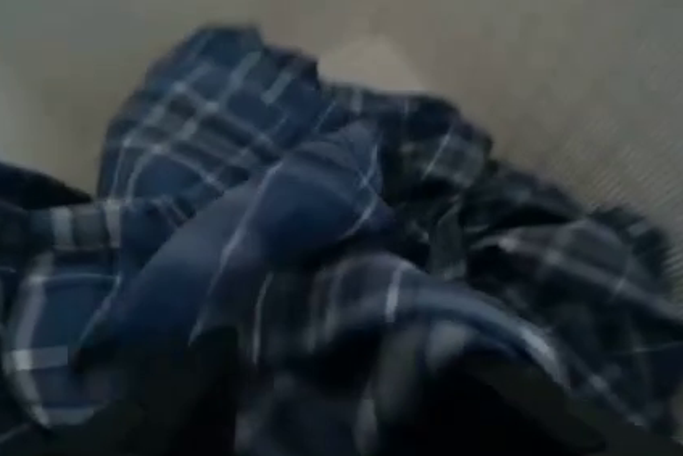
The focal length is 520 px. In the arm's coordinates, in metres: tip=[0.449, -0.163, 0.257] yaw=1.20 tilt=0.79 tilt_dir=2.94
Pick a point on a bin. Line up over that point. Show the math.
Bin: at (580, 92)
Going straight down, the gripper lands at: (345, 402)
Offset right in the picture ≈ 0.131 m
Offset up in the picture ≈ 0.165 m
Picture right, in the arm's axes = (cos(yaw), sin(yaw)) = (cos(1.20), sin(1.20)) = (0.362, 0.932)
Picture up, in the arm's axes = (-sin(yaw), cos(yaw)) = (-0.932, 0.362)
Move = offset right × picture right + offset up × picture up = 0.131 × (0.362, 0.932) + 0.165 × (-0.932, 0.362) = (-0.106, 0.182) m
Goal = tip + move = (0.449, -0.163) + (-0.106, 0.182) = (0.343, 0.019) m
Distance to move = √((-0.106)² + 0.182²) = 0.211 m
Lined up already (within 0.02 m)? 0.211 ≥ 0.02, so no
